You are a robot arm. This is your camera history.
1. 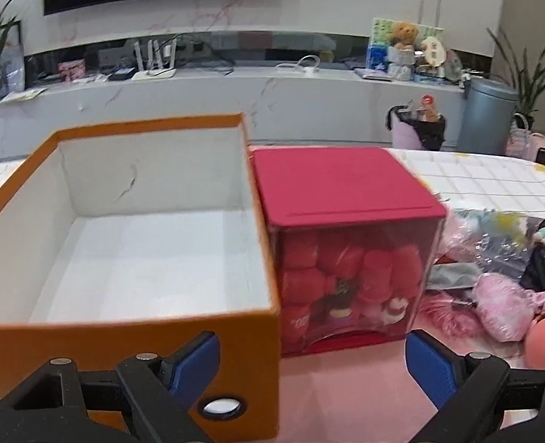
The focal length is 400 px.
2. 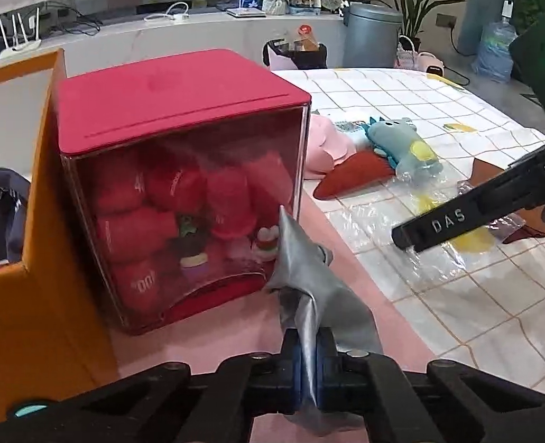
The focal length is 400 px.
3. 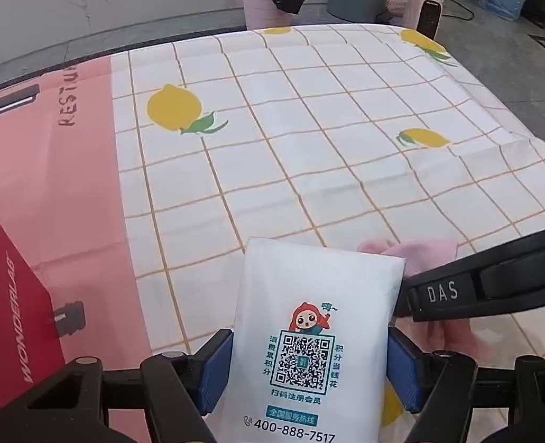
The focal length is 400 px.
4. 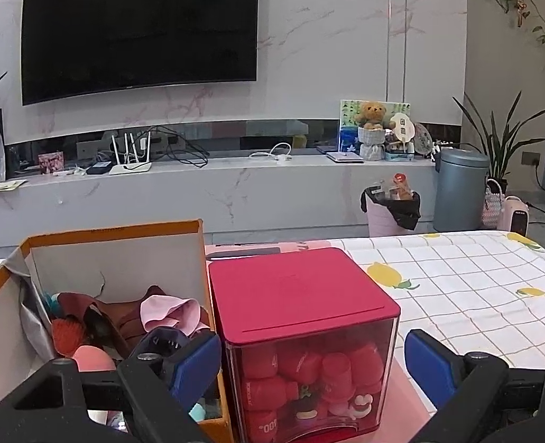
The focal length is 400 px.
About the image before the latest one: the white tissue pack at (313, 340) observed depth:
13.0 centimeters
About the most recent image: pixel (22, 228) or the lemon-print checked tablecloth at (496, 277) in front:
the lemon-print checked tablecloth at (496, 277)
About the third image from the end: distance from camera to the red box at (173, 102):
17.5 centimeters
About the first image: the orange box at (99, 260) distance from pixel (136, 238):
4.9 centimeters
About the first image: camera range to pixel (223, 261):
37.6 centimeters
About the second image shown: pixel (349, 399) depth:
9.1 centimeters
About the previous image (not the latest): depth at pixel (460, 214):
25.6 centimeters
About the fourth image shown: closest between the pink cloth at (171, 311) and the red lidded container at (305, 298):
the red lidded container
